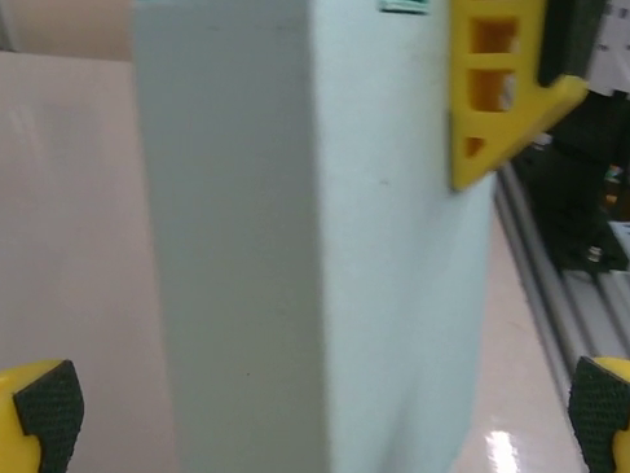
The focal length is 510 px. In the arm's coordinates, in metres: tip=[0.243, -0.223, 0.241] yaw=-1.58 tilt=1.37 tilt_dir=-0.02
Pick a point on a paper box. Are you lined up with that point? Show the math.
Paper box: at (317, 249)
Where the gripper would land if lowered straight down: (326, 385)
Offset right in the picture ≈ -0.002 m
Offset up in the picture ≈ 0.006 m
Picture right, in the arm's axes = (cos(yaw), sin(yaw)) = (cos(-1.58), sin(-1.58)) = (-0.009, -1.000)
Picture up, in the arm's axes = (-sin(yaw), cos(yaw)) = (1.000, -0.009)
Move = offset right × picture right + offset up × picture up = -0.002 × (-0.009, -1.000) + 0.006 × (1.000, -0.009) = (0.006, 0.002) m
Target = tip + move = (0.243, -0.223) + (0.006, 0.002) = (0.249, -0.221) m
Distance to move = √(0.006² + 0.002²) = 0.006 m
Lined up (within 0.02 m)? 0.006 < 0.02, so yes
